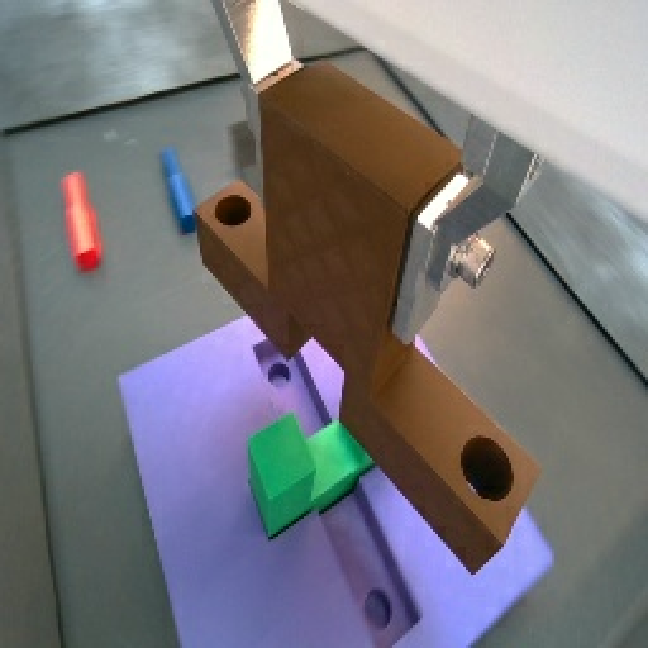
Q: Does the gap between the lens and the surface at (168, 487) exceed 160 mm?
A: Yep.
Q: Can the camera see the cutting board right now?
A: Nope.
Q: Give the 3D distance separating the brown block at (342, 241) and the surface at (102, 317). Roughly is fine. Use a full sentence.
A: The 3D distance between the brown block at (342, 241) and the surface at (102, 317) comes to 329 mm.
